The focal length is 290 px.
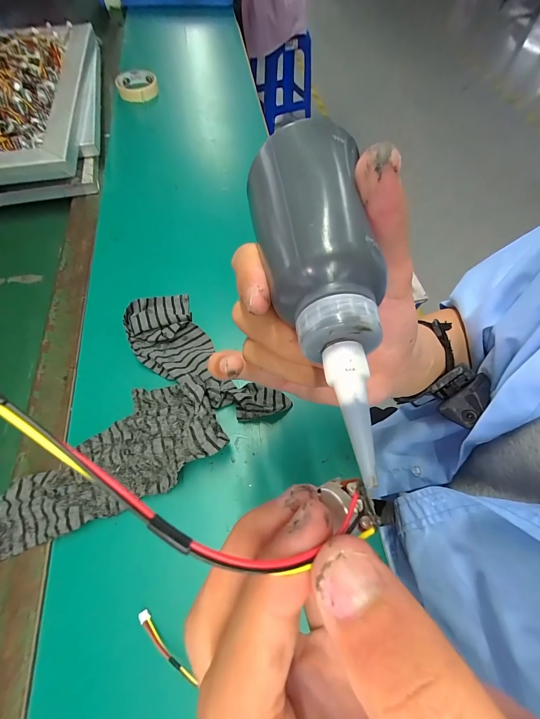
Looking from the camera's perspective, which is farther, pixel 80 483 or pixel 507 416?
pixel 80 483

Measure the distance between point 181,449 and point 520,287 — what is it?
33.0 centimetres

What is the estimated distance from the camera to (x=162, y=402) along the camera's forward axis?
32.3 cm

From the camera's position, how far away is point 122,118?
2.101 feet

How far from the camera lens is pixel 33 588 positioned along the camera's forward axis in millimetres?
258

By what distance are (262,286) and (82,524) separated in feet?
0.958

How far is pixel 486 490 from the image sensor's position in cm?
25.7

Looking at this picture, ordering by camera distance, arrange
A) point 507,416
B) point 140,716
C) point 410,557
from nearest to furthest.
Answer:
point 507,416, point 140,716, point 410,557

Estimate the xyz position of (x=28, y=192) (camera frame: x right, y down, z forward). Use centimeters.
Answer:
(-38.8, -26.9, 47.4)

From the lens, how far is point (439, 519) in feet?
0.866

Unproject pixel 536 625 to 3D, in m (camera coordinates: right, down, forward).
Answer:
(0.171, 0.171, 0.189)

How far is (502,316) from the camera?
25.5 centimetres

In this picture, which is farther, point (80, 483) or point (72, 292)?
point (72, 292)

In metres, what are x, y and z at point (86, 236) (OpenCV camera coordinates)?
(-0.277, -0.186, 0.445)

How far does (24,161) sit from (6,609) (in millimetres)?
546

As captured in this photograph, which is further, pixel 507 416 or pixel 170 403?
pixel 170 403

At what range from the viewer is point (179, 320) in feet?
1.189

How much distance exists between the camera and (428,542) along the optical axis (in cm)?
27.6

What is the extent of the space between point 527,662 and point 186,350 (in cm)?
37.6

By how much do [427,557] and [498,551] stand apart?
0.264ft

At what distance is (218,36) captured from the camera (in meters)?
0.866

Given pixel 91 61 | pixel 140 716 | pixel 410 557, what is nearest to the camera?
pixel 140 716

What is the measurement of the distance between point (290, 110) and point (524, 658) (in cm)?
259.3
